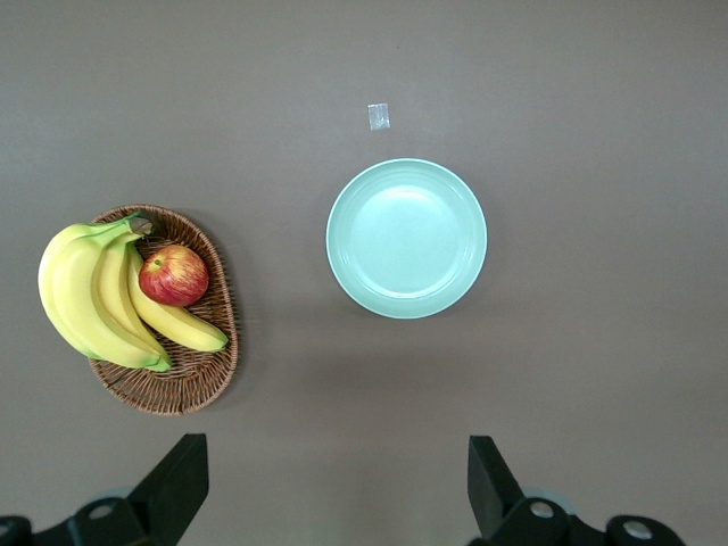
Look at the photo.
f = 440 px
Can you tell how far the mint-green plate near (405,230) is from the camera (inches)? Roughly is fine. 22 inches
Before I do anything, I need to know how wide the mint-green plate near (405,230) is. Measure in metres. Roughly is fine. 0.20 metres
